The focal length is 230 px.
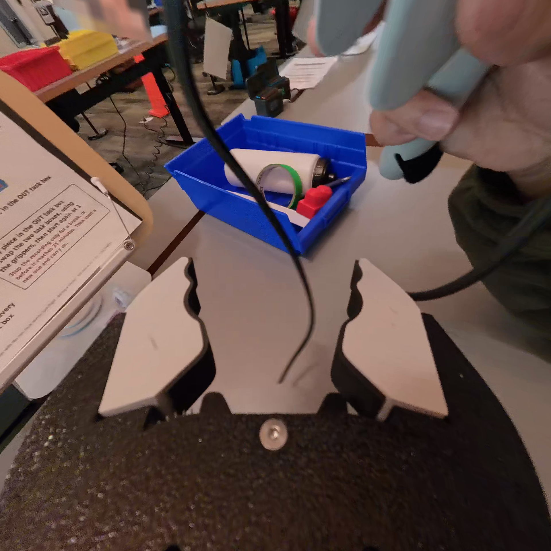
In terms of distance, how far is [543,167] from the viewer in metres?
0.122

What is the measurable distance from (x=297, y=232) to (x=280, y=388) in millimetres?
252

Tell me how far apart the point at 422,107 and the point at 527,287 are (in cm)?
16.7

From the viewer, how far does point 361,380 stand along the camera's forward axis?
64mm

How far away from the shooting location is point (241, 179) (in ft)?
0.382

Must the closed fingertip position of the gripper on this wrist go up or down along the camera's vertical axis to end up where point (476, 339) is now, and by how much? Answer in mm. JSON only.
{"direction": "down", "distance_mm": 85}

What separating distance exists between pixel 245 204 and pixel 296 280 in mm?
135

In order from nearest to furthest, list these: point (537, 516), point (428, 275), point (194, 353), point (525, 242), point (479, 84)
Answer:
point (537, 516) < point (194, 353) < point (479, 84) < point (525, 242) < point (428, 275)

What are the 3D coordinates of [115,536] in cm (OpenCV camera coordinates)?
(-2.6, 4.2, 3.7)

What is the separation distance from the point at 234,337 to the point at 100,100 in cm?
176.2

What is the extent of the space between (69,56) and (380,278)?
188.7 centimetres

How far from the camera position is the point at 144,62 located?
1.494m

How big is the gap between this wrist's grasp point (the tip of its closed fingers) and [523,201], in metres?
0.162

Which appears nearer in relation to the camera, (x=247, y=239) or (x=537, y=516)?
(x=537, y=516)

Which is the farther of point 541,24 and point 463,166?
point 463,166

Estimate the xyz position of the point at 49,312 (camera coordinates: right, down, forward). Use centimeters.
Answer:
(-24.7, 4.0, 25.3)

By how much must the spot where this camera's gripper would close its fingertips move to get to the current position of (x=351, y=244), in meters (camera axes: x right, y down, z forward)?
(0.124, -0.040, 0.234)

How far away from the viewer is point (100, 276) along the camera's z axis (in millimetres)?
282

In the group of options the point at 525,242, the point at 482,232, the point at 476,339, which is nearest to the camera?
the point at 525,242

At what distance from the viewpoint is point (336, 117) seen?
59.5 cm

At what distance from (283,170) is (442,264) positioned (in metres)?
0.291

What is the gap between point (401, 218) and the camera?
1.273 feet

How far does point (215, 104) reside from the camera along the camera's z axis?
274.1 cm

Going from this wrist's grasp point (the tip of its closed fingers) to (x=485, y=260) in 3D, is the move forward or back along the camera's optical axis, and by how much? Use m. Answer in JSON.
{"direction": "forward", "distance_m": 0.039}

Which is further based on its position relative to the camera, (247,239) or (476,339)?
(247,239)

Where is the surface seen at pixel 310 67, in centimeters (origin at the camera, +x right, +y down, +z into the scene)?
(12.4, -74.6, 82.9)

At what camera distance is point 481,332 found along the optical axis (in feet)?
0.890
